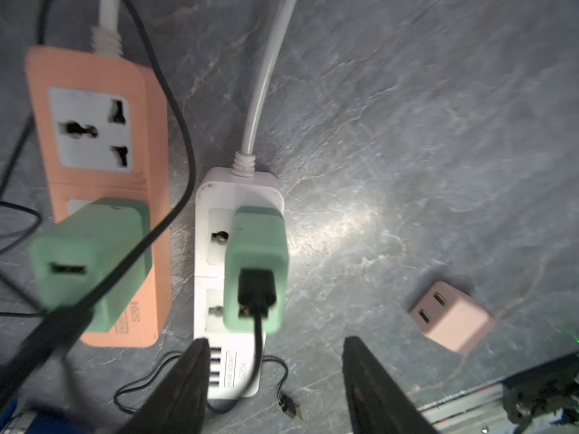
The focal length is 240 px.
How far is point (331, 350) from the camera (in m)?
0.220
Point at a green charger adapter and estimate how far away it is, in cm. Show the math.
Pixel: (257, 245)
Opposite edges: (224, 267), (287, 272)
Span in pixels = sqrt((287 - 224)^2 + (272 - 267)^2) = 63 px
Actual span: about 2.6 cm
Depth = focal length * actual span / span in pixels = 240 * 2.6 / 63 = 9.9 cm
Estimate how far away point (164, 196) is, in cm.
14.9
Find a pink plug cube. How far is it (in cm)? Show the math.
Pixel: (453, 320)
Opposite edges: (433, 340), (470, 297)
Span in pixels = sqrt((470 - 433)^2 + (340 - 297)^2) = 57 px
Actual span: about 4.2 cm
Depth = focal length * actual span / span in pixels = 240 * 4.2 / 57 = 17.7 cm
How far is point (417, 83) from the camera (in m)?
0.148
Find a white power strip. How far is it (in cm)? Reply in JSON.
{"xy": [226, 192], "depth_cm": 13.0}
